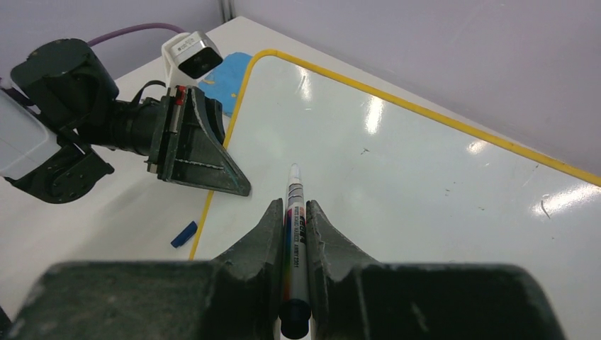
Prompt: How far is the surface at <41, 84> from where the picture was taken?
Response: about 10.0 in

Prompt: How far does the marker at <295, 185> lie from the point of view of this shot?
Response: about 6.3 in

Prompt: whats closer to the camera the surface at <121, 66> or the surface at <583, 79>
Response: the surface at <583, 79>

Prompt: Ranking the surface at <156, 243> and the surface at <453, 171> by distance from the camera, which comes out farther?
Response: the surface at <156, 243>

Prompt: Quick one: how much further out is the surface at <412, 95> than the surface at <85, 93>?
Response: about 14.3 in

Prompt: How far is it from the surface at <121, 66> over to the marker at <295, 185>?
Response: about 27.1 in

